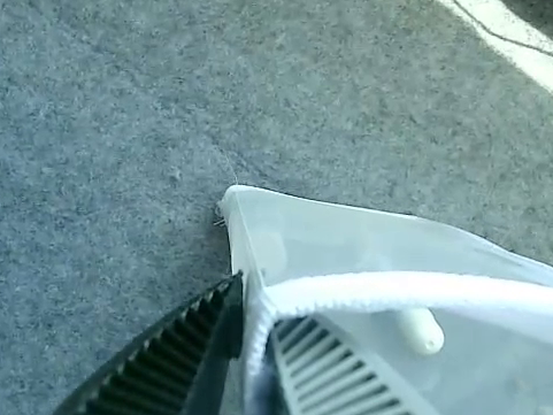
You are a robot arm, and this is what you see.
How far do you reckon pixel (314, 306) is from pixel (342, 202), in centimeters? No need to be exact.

About 21 cm.

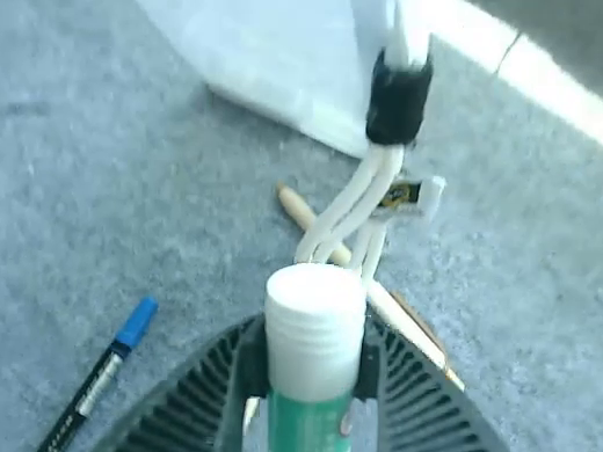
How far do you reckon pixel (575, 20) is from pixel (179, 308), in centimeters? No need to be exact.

About 34 cm.

